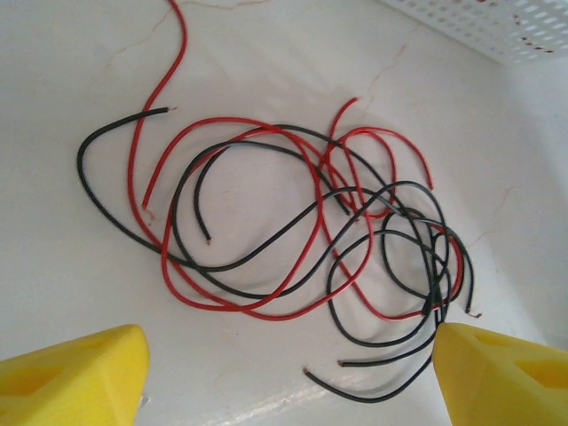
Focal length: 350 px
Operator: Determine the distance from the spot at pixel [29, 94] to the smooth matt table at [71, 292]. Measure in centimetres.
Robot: Estimated: 11 centimetres.
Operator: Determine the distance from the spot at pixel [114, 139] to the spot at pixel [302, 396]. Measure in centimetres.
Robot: Estimated: 20 centimetres.
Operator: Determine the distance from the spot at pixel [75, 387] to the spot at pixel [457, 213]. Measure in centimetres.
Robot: Estimated: 30 centimetres.
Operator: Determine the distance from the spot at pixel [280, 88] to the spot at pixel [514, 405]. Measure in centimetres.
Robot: Estimated: 23 centimetres.
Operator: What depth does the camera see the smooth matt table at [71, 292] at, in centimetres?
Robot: I'd estimate 19 centimetres.
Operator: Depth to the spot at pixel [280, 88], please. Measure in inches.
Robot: Looks like 10 inches.
